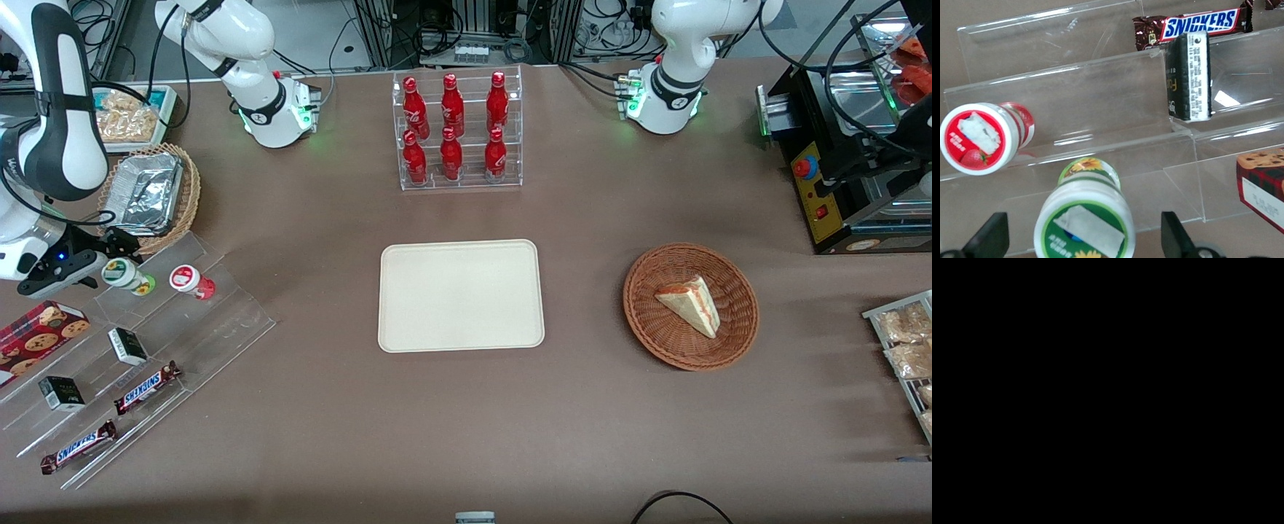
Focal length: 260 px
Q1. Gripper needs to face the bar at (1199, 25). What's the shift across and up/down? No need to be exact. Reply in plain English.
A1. That's 5 inches right and 6 inches up.

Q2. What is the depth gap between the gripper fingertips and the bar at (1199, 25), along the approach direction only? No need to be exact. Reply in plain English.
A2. Estimated 7 inches.

